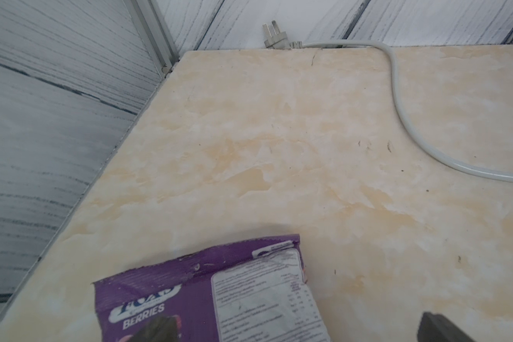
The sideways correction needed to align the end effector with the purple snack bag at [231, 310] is 3.0cm to the left.
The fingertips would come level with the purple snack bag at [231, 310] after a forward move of 3.1cm.
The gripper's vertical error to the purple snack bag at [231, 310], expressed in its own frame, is 4.2cm down.
